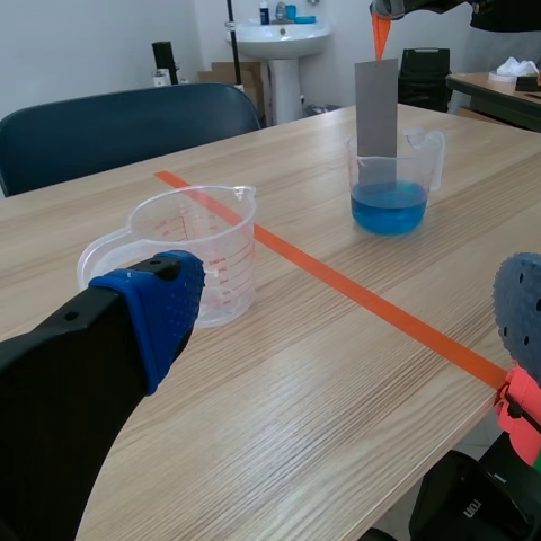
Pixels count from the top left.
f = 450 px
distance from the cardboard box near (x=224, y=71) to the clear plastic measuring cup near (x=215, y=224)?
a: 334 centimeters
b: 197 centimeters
b

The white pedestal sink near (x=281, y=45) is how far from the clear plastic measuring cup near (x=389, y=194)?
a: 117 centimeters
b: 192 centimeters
b

